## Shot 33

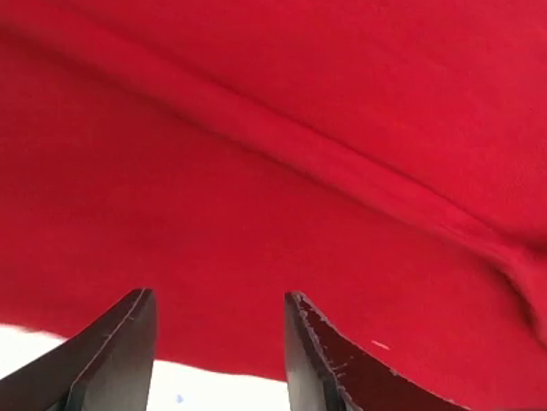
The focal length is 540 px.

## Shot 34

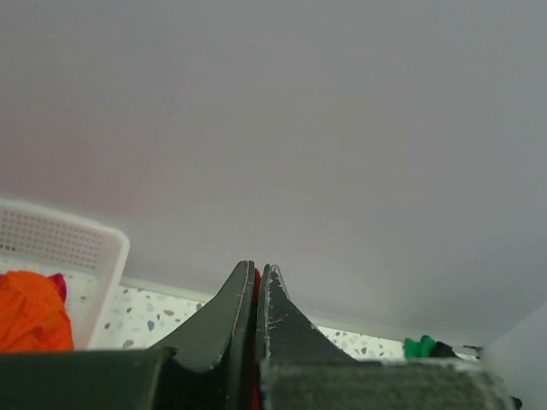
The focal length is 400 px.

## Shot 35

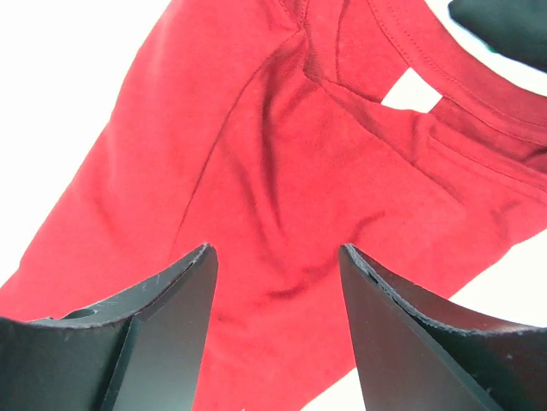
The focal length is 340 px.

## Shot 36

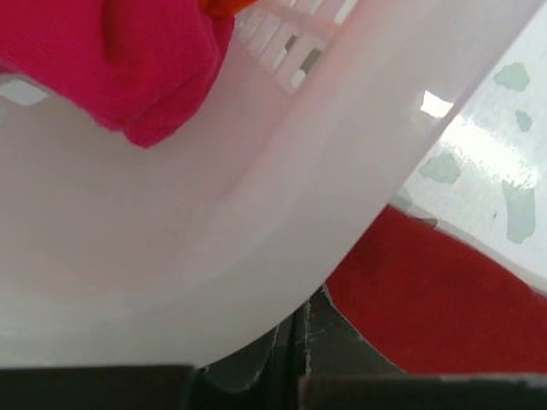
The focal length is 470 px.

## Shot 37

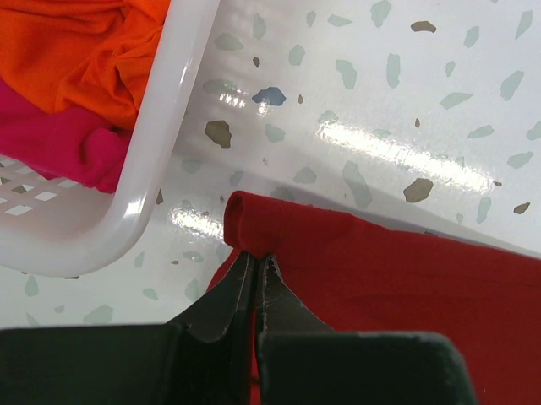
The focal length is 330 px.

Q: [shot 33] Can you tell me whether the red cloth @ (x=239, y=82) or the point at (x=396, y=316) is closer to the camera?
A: red cloth @ (x=239, y=82)
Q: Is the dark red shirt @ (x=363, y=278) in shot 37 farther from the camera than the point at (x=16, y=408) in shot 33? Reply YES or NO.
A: YES
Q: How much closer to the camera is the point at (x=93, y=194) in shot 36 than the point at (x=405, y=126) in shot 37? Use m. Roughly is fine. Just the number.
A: 0.12
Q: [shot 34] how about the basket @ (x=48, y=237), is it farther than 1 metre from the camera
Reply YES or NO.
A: NO
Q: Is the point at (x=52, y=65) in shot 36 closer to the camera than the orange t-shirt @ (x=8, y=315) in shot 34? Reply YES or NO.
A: YES
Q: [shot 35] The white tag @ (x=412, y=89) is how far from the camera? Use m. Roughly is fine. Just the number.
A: 0.20
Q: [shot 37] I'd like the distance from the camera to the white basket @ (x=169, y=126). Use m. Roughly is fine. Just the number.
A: 0.10
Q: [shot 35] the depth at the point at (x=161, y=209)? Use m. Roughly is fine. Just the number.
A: 0.21
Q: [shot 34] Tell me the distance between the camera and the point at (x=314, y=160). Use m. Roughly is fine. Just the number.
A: 0.65
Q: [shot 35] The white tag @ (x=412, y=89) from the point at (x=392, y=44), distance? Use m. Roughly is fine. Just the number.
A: 0.03
